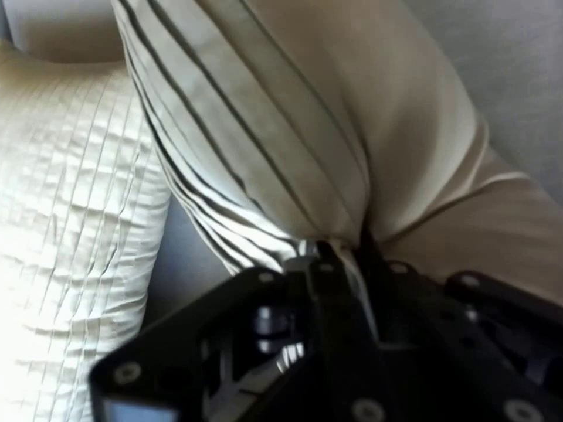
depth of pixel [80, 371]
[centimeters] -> Roughly 35.0 centimeters.
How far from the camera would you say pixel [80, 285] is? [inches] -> Somewhere near 13.4 inches.
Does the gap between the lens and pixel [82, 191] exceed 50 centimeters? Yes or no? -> No
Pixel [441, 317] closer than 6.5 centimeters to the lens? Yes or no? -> No
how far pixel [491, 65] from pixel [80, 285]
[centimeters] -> About 35.3 centimeters.
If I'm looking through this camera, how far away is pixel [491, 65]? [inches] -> 12.4 inches or so.
